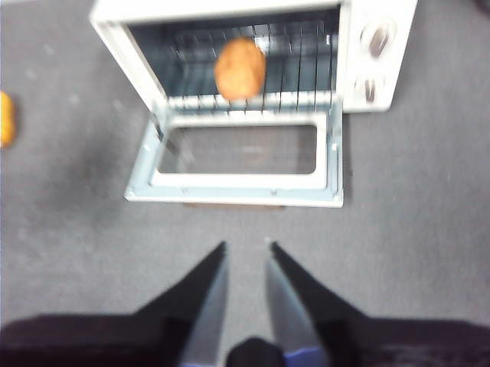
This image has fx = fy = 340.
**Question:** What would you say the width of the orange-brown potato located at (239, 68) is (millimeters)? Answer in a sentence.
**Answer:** The orange-brown potato located at (239, 68) is approximately 69 millimeters in width.

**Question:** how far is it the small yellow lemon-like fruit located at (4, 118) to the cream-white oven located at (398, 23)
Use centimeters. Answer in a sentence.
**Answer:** As the crow flies, the small yellow lemon-like fruit located at (4, 118) to the cream-white oven located at (398, 23) is 64.4 centimeters.

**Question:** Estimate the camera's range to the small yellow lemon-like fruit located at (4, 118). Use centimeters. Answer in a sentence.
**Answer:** The camera sees the small yellow lemon-like fruit located at (4, 118) at a depth of 61.4 centimeters.

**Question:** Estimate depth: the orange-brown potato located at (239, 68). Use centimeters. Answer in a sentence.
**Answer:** The z-distance from the camera to the orange-brown potato located at (239, 68) is 43.7 centimeters.

